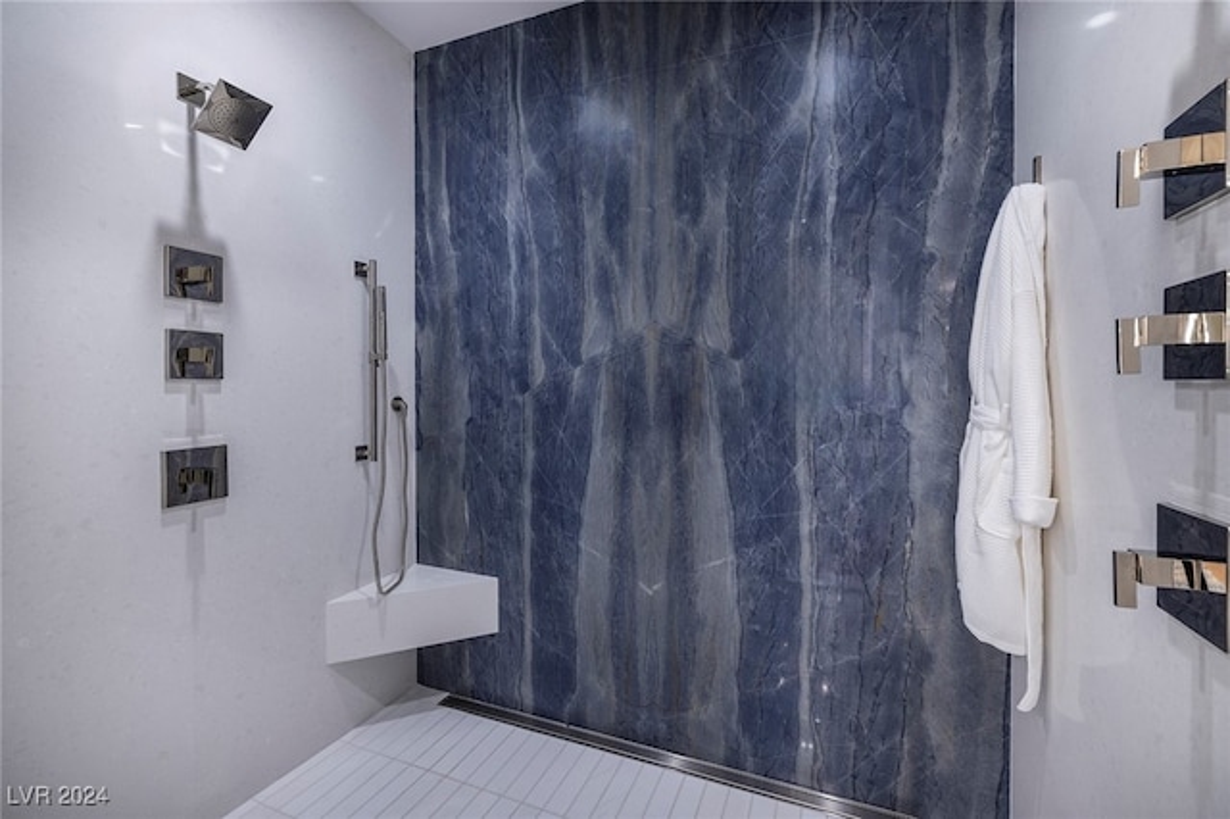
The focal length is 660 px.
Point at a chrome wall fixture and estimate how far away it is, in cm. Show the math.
Location: (373, 356)
Endpoints: (373, 260), (373, 460)
Size in pixels = 460 - 260 = 200 px
Actual size ≈ 65.5 cm
Distance = focal length · actual size / size in pixels = 660 · 65.5 / 200 = 216.2 cm
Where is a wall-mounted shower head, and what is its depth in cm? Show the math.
Location: (223, 110)
Endpoints: (177, 83), (258, 129)
Size in pixels = √((258 - 177)² + (129 - 83)²) = 93 px
Actual size ≈ 22.6 cm
Distance = focal length · actual size / size in pixels = 660 · 22.6 / 93 = 160.4 cm
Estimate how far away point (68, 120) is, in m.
1.454
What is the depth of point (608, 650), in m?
2.106
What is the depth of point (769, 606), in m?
1.899
